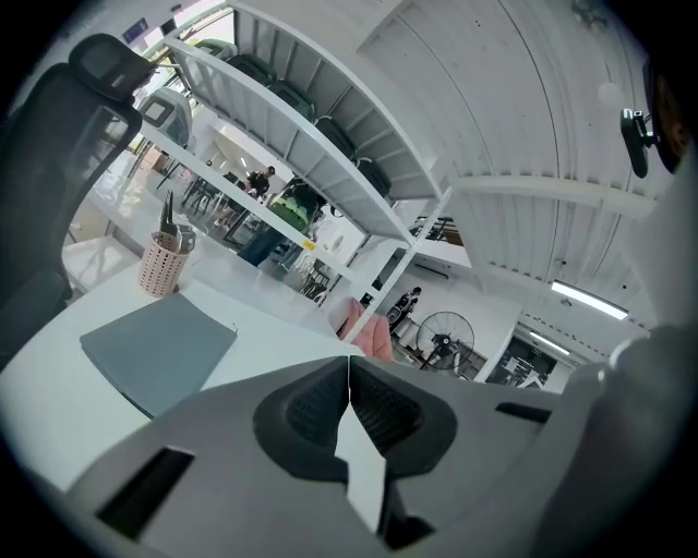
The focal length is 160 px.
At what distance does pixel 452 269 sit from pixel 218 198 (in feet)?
22.618

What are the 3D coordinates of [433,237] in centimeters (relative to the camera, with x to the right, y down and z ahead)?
(284.0, -141.9, 509.2)

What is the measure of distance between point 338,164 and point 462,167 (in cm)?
211.7

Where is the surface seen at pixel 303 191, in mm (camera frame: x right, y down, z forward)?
(-376, -744, 1273)

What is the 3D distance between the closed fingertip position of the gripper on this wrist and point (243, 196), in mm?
779

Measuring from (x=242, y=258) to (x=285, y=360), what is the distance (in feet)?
4.183

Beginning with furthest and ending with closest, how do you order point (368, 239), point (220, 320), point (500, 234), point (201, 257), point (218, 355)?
point (500, 234) > point (368, 239) > point (201, 257) > point (220, 320) > point (218, 355)

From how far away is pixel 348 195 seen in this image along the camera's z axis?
111.3 cm

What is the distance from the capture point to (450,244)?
162.20 inches

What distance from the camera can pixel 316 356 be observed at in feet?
1.565

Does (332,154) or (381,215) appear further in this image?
(381,215)

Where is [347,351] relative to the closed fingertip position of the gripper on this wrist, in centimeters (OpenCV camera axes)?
(-1.3, 25.2, 55.6)

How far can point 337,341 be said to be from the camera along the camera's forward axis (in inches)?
27.25

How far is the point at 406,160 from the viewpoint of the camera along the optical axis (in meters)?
1.033

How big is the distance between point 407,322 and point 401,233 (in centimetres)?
455.4

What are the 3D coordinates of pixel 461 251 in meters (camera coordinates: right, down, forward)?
(2.959, -0.737, 3.805)

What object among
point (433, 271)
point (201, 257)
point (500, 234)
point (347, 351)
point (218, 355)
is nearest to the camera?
point (218, 355)

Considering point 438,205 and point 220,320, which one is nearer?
point 220,320

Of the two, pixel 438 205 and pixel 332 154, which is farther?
pixel 438 205

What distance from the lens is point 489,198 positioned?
185.5cm

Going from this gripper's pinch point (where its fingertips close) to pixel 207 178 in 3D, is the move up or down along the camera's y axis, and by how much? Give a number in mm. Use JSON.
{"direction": "up", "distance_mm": 479}

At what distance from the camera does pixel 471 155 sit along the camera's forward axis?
1.495m

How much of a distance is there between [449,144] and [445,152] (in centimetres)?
12.2

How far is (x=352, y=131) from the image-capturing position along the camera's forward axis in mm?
1041

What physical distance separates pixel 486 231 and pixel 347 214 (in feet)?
8.779

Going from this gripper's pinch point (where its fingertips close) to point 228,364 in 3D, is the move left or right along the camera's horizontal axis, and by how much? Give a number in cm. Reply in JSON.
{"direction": "left", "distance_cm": 22.0}

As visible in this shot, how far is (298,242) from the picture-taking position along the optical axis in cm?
76.8
